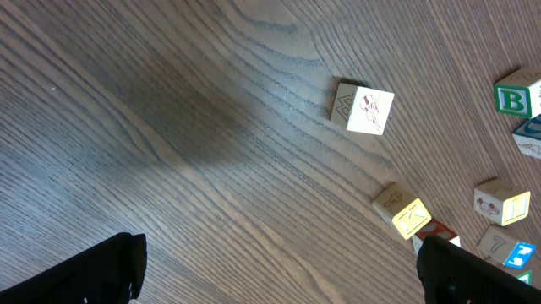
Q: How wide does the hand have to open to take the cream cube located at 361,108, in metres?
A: 0.039
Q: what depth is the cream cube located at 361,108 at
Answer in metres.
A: 0.190
